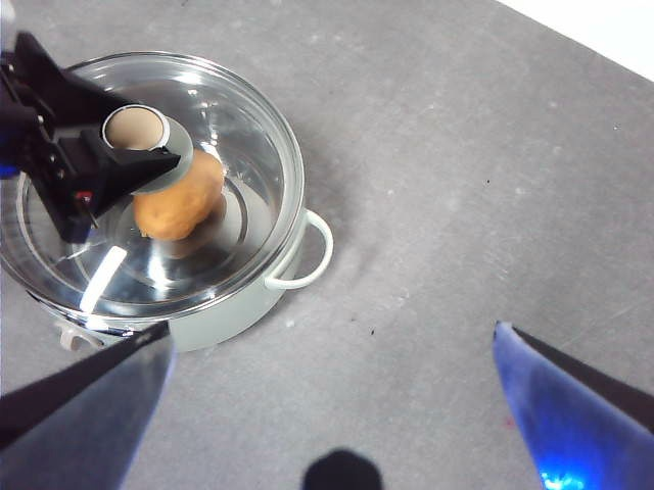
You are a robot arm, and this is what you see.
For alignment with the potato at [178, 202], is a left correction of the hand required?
yes
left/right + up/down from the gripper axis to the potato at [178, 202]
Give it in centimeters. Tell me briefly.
Shift 13.6 cm to the left and 3.9 cm down.
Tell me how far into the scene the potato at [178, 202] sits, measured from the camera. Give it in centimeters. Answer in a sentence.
The distance between the lens and the potato at [178, 202] is 40.1 cm.
